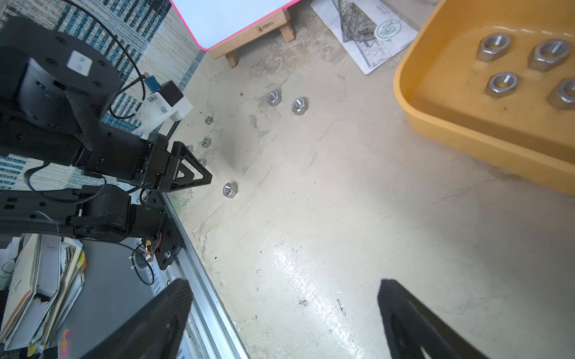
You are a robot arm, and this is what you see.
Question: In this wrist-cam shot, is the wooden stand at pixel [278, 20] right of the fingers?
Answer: No

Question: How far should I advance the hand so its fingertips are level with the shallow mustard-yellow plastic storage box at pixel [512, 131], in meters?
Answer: 0.140 m

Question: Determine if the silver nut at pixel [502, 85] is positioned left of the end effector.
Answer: No

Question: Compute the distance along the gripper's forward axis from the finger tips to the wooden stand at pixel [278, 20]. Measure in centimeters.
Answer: 38.8 cm

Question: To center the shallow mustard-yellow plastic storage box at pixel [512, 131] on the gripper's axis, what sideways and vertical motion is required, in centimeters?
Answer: 22.8 cm right / 3.6 cm up

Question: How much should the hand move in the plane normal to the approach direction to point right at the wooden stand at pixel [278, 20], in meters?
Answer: 0.013 m left / 0.163 m up

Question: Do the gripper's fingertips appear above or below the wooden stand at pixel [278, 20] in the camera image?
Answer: Below

